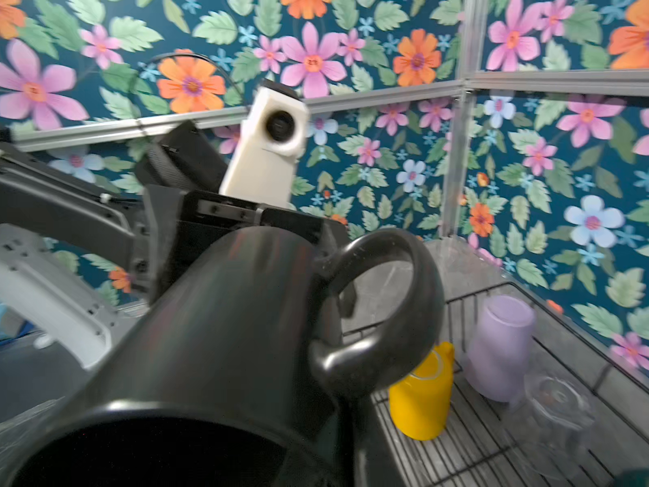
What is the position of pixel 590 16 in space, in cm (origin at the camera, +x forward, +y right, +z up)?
(40.0, 42.0, 33.6)

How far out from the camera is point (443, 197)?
2.696 feet

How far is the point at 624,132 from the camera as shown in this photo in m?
0.396

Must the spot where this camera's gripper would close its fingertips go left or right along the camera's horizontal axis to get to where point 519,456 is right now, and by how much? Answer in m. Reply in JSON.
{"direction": "right", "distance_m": 0.248}

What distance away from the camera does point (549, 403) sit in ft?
0.992

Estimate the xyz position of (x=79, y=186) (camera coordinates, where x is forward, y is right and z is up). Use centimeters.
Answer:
(27.6, -23.8, 5.2)

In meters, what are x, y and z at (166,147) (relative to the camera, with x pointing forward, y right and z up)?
(0.237, -0.135, 0.077)

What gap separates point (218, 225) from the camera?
0.206m

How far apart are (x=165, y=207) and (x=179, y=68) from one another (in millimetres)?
528

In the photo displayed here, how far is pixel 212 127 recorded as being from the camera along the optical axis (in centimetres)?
59.5

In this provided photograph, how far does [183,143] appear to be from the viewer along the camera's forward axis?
245 mm

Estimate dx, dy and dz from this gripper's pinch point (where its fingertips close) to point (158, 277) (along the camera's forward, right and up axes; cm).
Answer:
(2.6, -7.5, 3.4)

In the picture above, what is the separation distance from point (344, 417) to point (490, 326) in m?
0.374

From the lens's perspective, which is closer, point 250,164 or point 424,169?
point 250,164

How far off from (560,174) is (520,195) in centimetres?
9.8

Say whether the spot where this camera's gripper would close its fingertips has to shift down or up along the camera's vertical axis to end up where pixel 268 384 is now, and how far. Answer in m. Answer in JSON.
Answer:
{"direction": "up", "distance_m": 0.020}

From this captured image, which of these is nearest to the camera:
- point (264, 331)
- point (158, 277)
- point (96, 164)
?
point (264, 331)

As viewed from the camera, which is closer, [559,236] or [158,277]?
[158,277]

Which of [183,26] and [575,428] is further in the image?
[183,26]

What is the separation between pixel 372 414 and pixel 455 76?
801 mm

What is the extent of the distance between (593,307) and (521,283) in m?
0.152

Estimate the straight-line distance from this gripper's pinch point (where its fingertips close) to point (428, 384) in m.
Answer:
0.288

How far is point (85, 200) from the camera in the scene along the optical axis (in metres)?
0.272

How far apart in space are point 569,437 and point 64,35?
0.914 meters

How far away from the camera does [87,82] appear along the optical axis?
1.701 ft

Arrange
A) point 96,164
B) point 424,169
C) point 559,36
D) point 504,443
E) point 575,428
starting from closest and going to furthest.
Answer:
point 575,428
point 504,443
point 559,36
point 96,164
point 424,169

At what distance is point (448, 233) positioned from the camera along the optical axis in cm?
85.7
